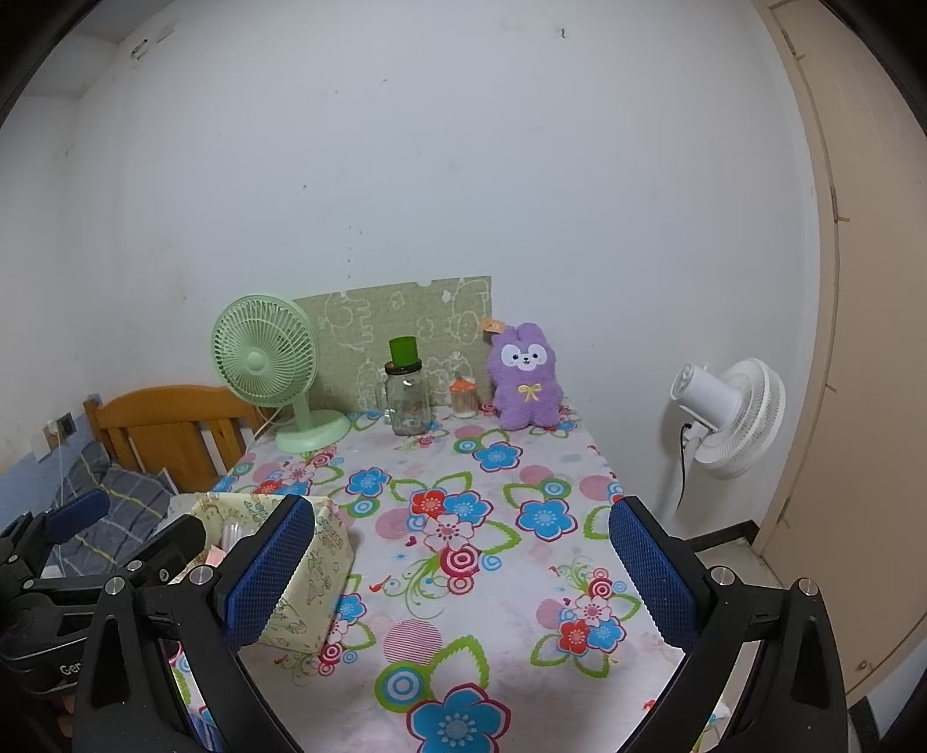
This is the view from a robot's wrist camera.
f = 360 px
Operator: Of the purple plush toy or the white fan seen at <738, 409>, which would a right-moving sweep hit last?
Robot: The white fan
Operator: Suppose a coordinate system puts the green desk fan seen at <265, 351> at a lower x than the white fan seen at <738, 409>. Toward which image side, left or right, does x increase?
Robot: Right
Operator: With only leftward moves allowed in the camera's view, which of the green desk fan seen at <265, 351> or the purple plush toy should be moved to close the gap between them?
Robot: The purple plush toy
